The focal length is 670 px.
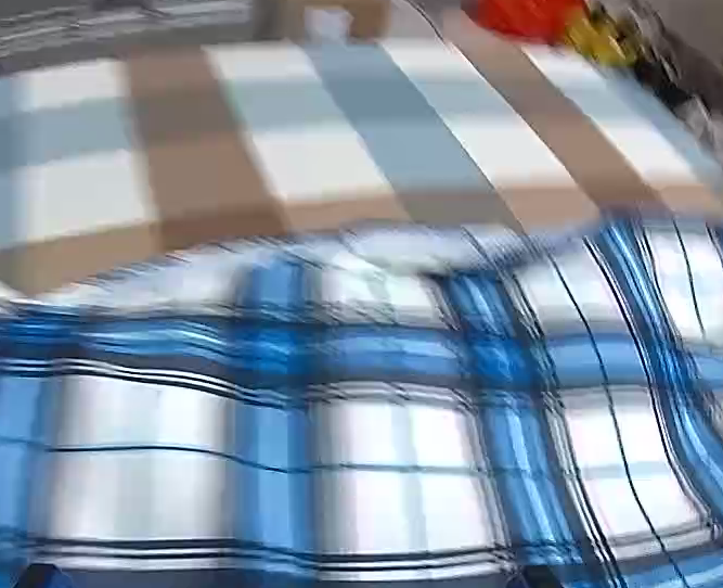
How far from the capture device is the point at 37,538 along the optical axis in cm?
18.5

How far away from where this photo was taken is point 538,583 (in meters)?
0.102

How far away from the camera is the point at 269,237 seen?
1.063 ft

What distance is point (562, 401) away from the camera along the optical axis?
0.262 metres

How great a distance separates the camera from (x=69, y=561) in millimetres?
184

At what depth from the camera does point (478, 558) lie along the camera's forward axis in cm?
21.1

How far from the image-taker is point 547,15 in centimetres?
158.8

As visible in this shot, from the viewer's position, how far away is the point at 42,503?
0.635 feet

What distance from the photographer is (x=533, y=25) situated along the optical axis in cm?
159.0
